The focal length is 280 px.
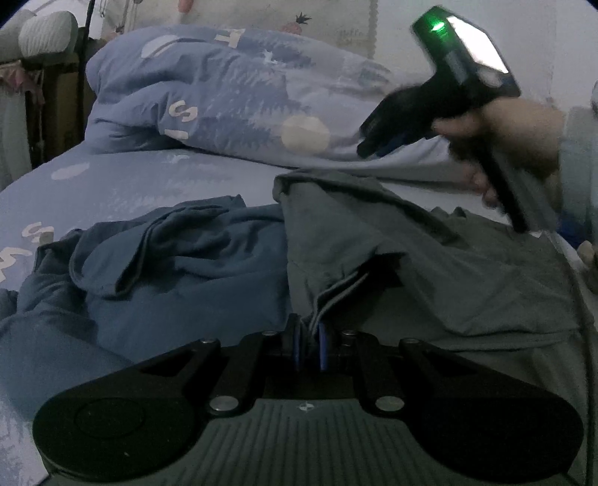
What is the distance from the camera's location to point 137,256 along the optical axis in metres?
0.16

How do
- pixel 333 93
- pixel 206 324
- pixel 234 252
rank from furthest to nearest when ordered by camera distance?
1. pixel 333 93
2. pixel 234 252
3. pixel 206 324

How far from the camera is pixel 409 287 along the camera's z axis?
0.17 m

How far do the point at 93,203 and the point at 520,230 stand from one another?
0.46 metres

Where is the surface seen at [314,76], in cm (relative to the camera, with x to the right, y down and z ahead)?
(1.3, -40.6, 54.8)

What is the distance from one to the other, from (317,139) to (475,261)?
31.7 cm

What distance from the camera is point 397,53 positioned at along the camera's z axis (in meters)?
0.84

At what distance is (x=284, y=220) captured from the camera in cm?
20.8

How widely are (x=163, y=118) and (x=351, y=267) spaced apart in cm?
47.1

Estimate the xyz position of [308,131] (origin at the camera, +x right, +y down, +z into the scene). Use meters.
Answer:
(-0.002, -0.199, 0.424)

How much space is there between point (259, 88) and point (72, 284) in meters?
0.42

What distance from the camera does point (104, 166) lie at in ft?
1.30

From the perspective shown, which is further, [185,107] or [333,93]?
[333,93]

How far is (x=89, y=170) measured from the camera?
0.38 m

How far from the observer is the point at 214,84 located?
0.41 m

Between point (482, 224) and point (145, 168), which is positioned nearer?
point (482, 224)

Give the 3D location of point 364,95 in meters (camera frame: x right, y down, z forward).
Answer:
(0.129, -0.372, 0.572)

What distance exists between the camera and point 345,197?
0.24 m

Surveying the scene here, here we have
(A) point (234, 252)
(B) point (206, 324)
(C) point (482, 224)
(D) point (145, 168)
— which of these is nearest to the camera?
(B) point (206, 324)

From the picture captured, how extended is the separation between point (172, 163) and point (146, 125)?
0.392 feet

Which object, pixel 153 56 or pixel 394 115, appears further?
pixel 153 56

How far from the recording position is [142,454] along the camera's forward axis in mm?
38

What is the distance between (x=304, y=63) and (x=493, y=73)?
0.56m
